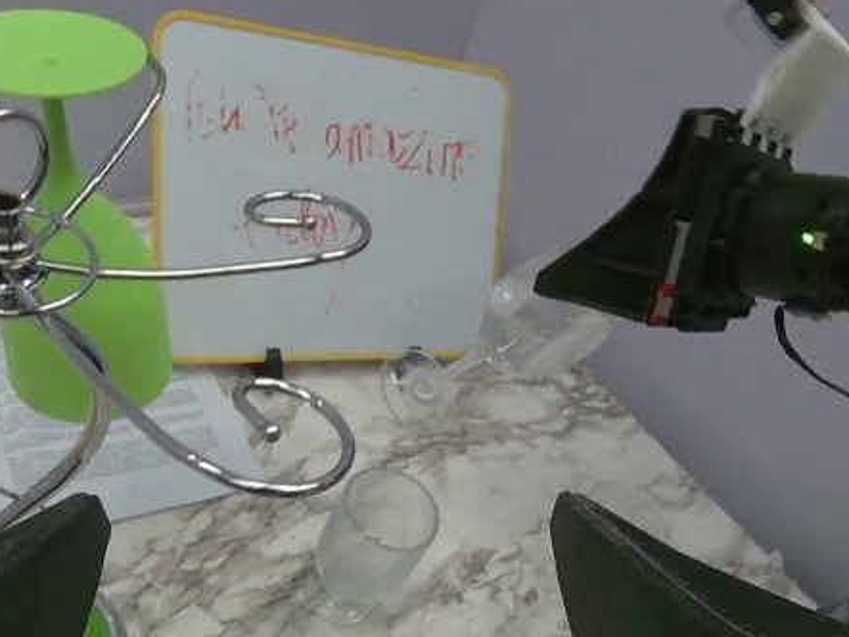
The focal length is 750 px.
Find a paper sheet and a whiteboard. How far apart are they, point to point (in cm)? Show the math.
Paper sheet: at (8, 444), depth ≈ 55.3 cm
Whiteboard: at (397, 133), depth ≈ 69.2 cm
Gap across the image ≈ 40.7 cm
Depth gap = 69.2 − 55.3 = 13.9 cm
Distance = √(gap across the image² + depth gap²) = √(40.7² + 13.9²) = 43.0 cm
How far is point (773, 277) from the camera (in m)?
0.321
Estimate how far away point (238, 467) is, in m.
0.614
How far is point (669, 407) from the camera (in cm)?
86.7
